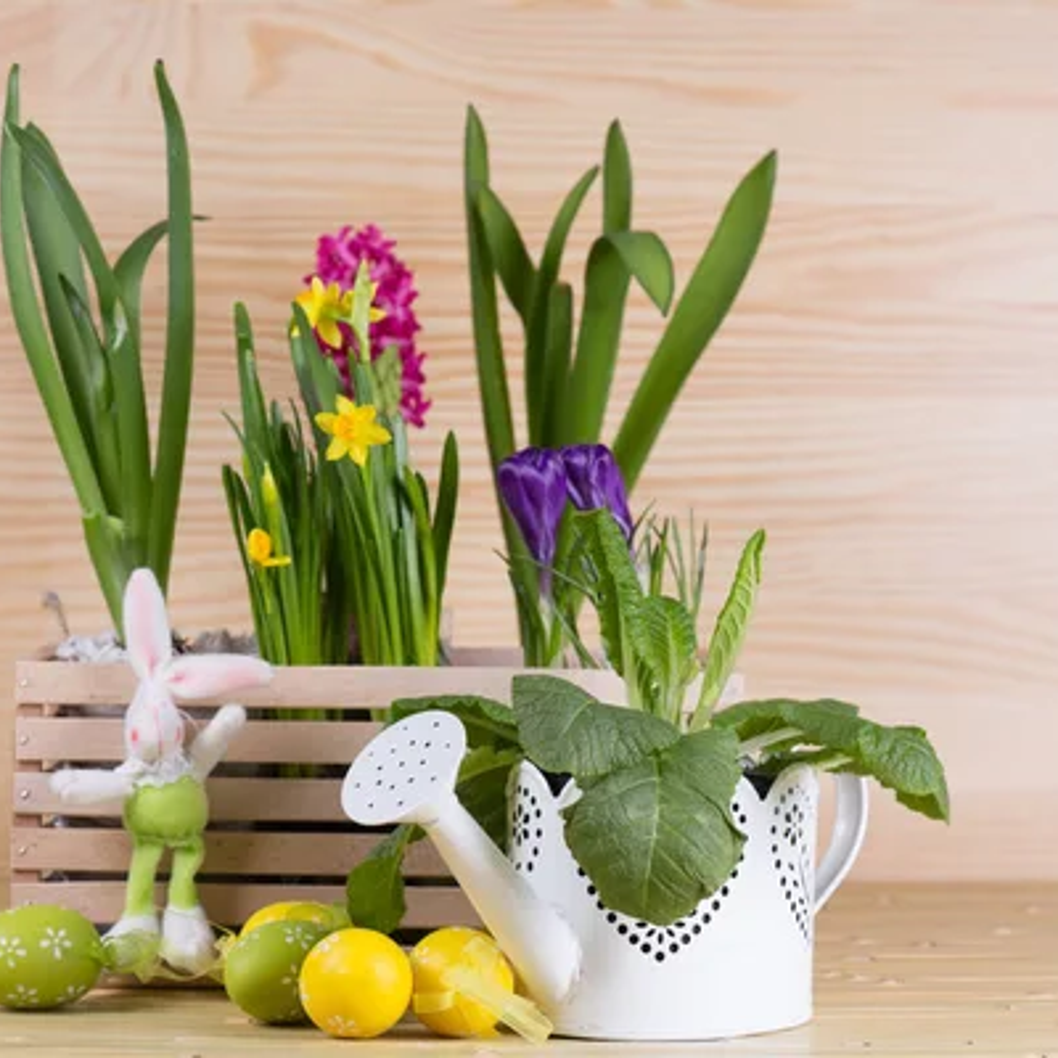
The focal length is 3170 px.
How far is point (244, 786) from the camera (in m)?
1.350
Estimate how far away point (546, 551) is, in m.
1.368
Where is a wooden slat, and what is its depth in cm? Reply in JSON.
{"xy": [324, 686], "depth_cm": 134.0}
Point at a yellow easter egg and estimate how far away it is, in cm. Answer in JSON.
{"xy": [355, 985], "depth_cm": 120.4}
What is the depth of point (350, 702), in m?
1.339
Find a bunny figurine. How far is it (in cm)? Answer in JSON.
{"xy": [162, 776], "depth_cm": 130.7}
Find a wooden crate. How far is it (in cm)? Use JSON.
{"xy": [239, 789], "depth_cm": 135.0}
